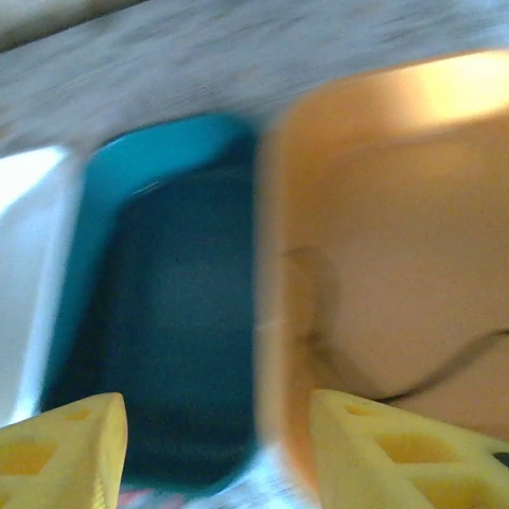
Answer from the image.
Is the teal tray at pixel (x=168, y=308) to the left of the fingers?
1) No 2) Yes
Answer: 2) Yes
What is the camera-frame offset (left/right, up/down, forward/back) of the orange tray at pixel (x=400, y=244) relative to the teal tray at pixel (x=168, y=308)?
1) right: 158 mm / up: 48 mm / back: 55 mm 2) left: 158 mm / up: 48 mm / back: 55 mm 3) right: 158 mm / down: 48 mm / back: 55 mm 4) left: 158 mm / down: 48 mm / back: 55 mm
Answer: 1) right: 158 mm / up: 48 mm / back: 55 mm
